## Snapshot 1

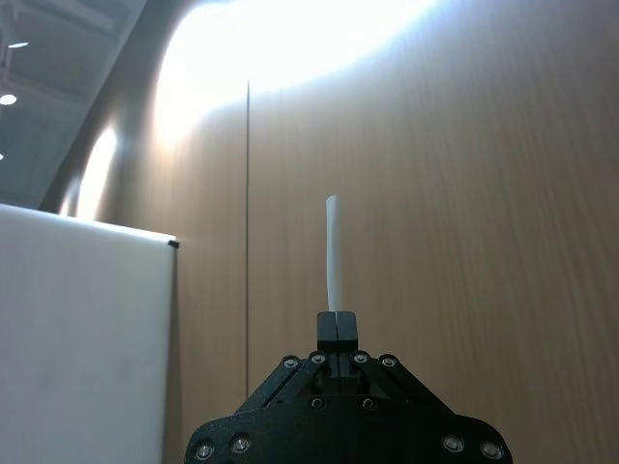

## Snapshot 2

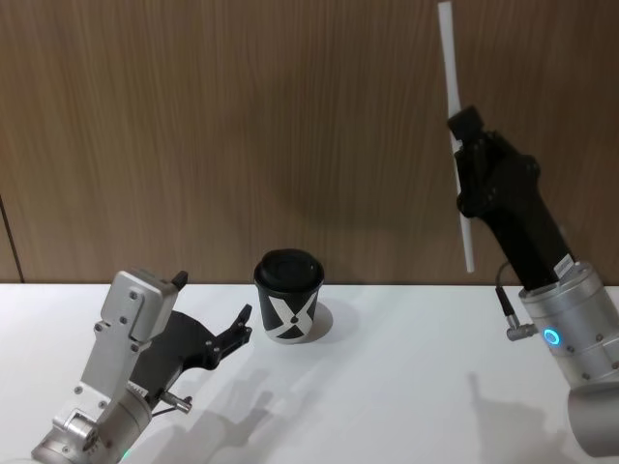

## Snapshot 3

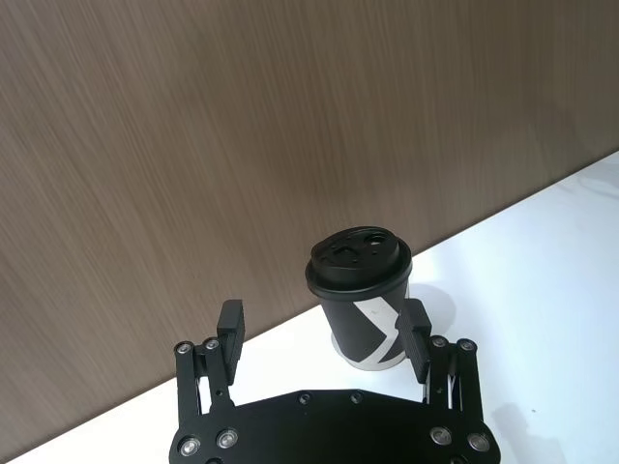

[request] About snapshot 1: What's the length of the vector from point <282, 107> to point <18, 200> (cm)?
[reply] 435.9cm
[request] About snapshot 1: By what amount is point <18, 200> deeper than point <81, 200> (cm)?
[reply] 148.7cm
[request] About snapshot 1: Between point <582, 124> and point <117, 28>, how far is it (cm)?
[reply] 329.6cm
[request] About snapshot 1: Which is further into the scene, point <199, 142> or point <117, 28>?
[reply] point <117, 28>
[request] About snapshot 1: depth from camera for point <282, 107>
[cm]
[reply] 75.1cm
